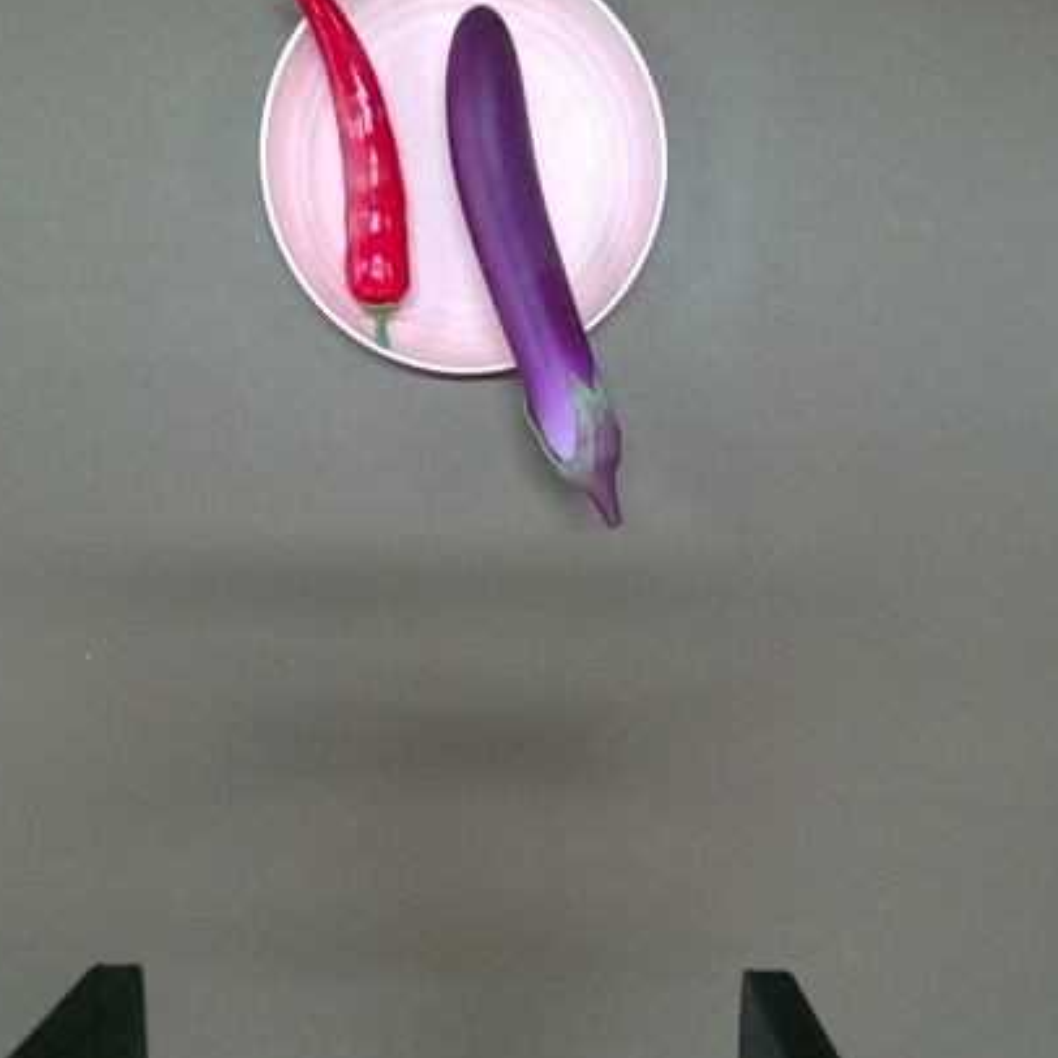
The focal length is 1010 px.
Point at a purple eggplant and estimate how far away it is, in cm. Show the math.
Position in the image: (569, 413)
Opposite edges: (460, 22), (588, 495)
Size in pixels = sqrt((588 - 460)^2 + (495 - 22)^2) = 490 px
True size ≈ 22.8 cm
Depth = focal length * true size / size in pixels = 1010 * 22.8 / 490 = 47.0 cm
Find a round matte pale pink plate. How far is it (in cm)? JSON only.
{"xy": [598, 126], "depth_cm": 50.2}
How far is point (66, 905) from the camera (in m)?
0.58
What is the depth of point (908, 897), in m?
0.60
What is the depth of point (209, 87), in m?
0.50
